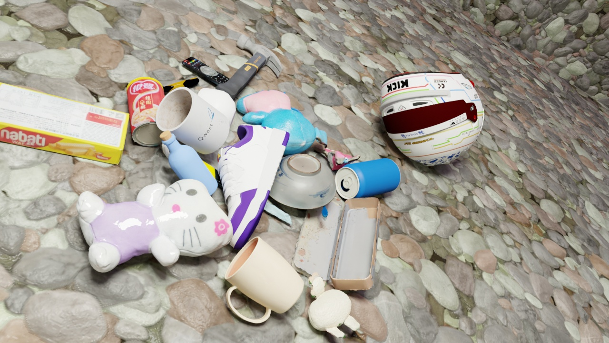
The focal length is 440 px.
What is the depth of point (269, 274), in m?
0.627
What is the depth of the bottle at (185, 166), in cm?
72.6
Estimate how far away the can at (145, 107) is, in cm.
80.2
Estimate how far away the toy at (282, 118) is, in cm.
95.3
